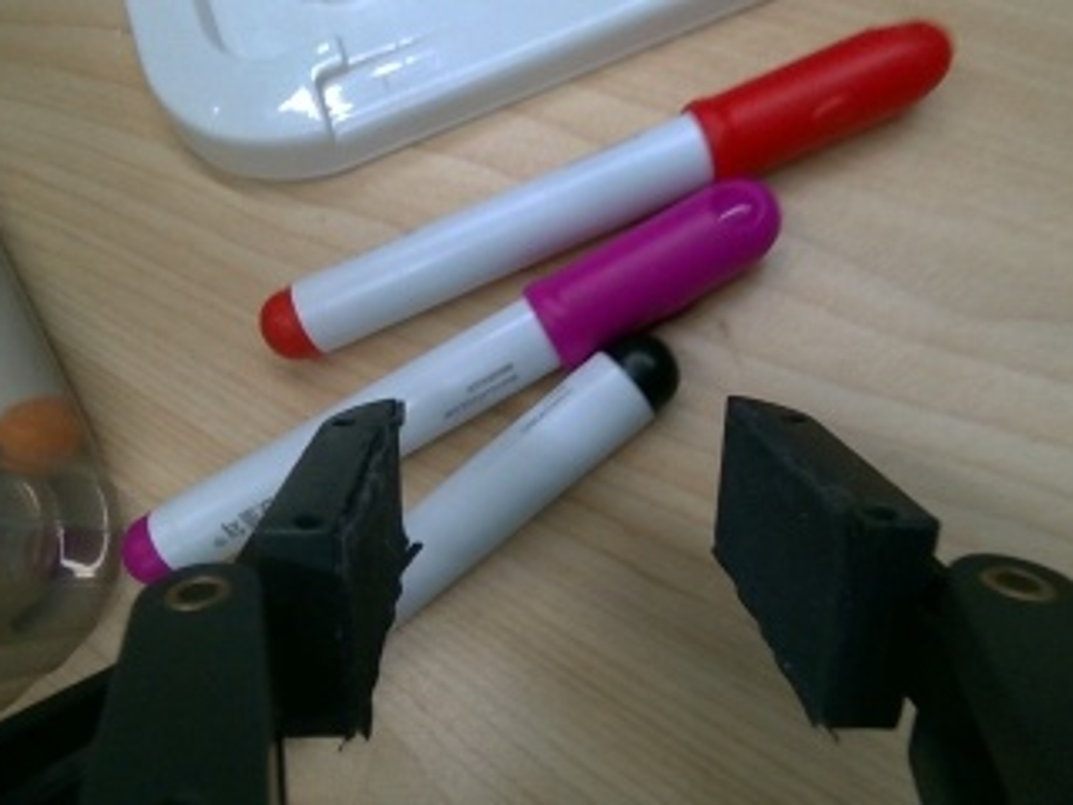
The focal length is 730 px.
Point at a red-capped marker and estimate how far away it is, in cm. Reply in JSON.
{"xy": [752, 125], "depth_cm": 13.0}
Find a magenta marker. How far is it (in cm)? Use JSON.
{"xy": [638, 280], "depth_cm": 12.9}
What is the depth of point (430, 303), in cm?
14.3
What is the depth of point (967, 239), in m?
0.13
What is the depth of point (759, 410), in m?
0.09
